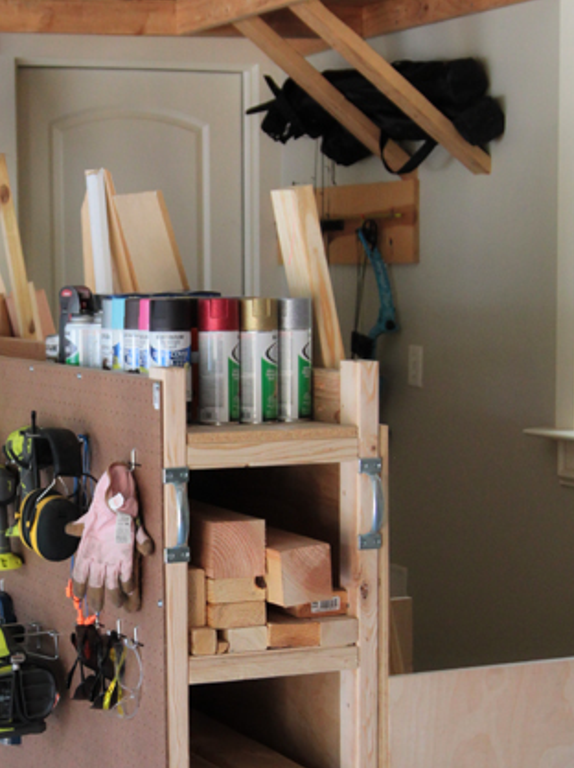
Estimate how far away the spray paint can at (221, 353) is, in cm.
221.5
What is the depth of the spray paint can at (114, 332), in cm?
231.1
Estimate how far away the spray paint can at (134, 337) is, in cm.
223.4
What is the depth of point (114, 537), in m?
2.123
